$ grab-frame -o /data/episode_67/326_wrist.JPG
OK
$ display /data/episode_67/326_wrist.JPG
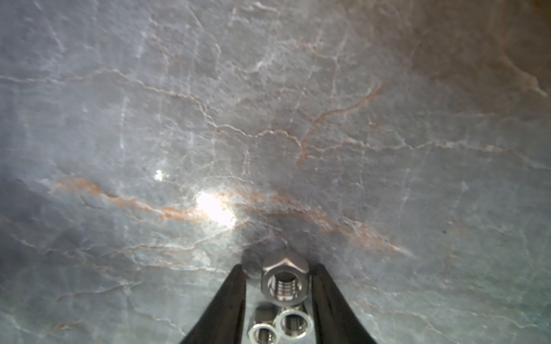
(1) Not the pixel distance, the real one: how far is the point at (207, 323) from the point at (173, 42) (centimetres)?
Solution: roughly 9.5 cm
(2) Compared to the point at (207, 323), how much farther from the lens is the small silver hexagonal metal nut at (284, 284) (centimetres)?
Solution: roughly 3.2 cm
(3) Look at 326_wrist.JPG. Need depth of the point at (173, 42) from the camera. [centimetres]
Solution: roughly 7.5 cm
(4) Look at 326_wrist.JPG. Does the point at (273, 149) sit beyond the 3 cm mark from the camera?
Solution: yes
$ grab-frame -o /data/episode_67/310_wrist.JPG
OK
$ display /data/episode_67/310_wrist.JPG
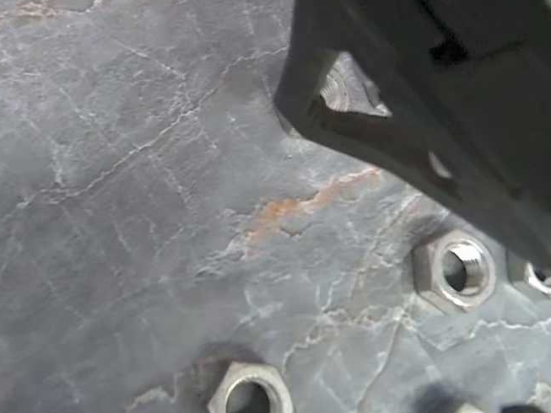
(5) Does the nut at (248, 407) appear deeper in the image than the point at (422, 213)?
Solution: no
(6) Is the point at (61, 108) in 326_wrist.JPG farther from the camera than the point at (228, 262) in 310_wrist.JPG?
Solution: no
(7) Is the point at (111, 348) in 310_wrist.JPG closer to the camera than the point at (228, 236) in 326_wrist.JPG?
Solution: no
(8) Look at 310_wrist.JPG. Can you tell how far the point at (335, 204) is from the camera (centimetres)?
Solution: roughly 20.9 cm
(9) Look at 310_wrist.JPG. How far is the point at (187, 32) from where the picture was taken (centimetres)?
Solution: roughly 20.4 cm
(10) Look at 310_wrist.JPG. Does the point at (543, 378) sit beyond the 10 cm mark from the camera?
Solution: yes
